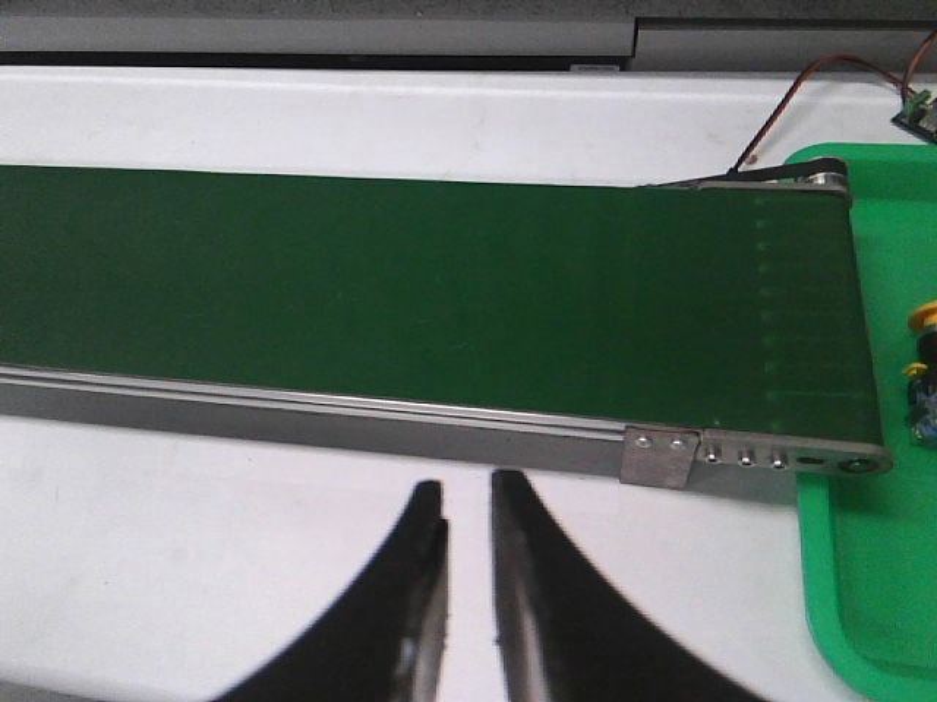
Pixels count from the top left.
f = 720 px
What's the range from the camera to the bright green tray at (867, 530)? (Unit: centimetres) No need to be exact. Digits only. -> 36
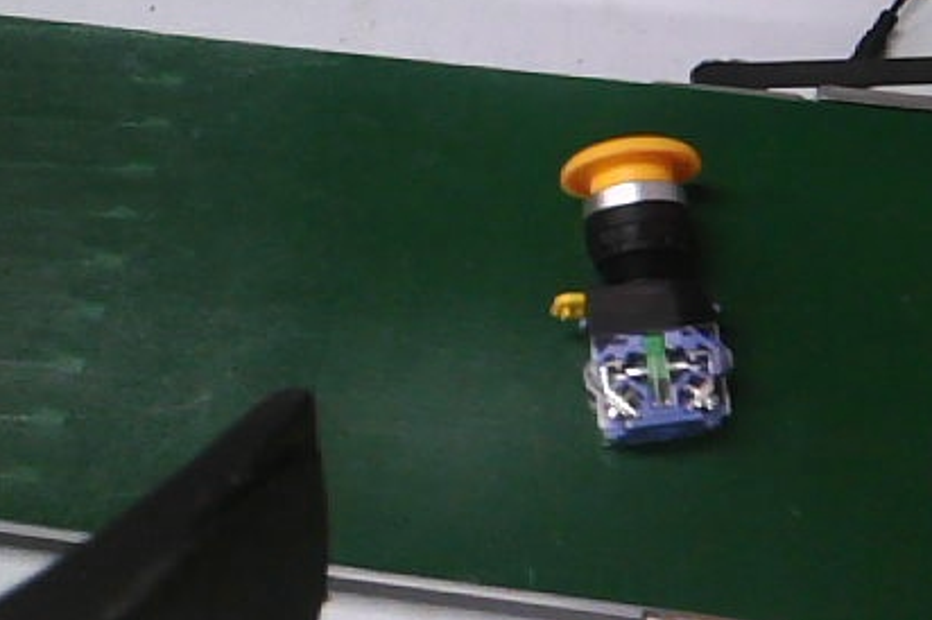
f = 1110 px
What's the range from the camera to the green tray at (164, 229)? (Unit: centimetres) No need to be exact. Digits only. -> 31
